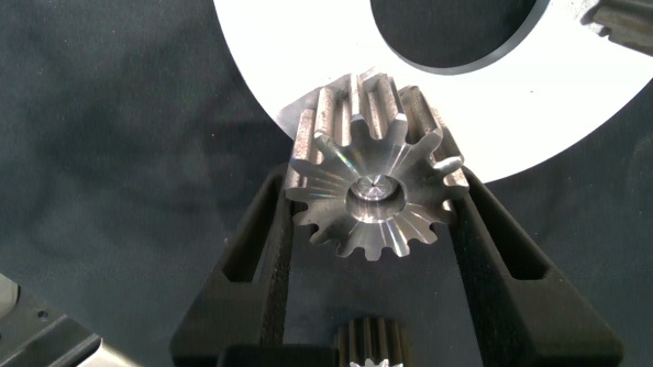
Prompt: Where along the depth axis is the smaller gear at (371, 195), counting from the camera? I need it in mm.
Response: Approximately 107 mm.

Prompt: From where the camera is, is the white disc at (308, 57) the more distant one compared to pixel (95, 214)? (Y/N)
Response: N.

Prompt: In terms of depth, which comes first from the camera: pixel (280, 88) or pixel (330, 155)?
Response: Pixel (330, 155).

Prompt: For pixel (385, 284) and pixel (572, 41), whose distance to the camera is larger?
Response: Pixel (385, 284).

Prompt: What's the distance between pixel (572, 41) and the smaller gear at (371, 195)? I need it in mm.
Response: Approximately 74 mm.

Prompt: Compute the depth of pixel (312, 199) in camera coordinates. I need it in mm.
Response: Approximately 100 mm.

